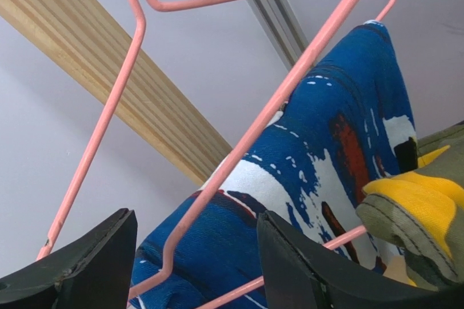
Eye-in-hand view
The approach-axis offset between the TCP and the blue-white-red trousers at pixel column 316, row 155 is 8.3 centimetres.
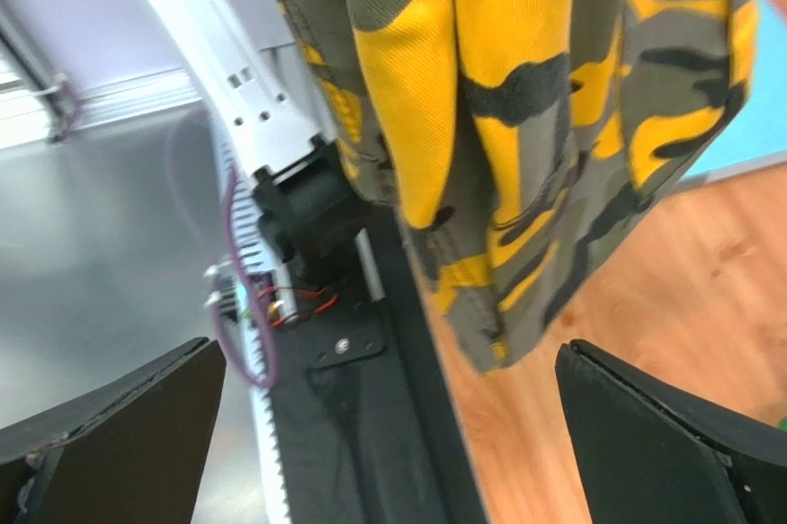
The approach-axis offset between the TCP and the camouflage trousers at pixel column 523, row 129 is 6.8 centimetres.
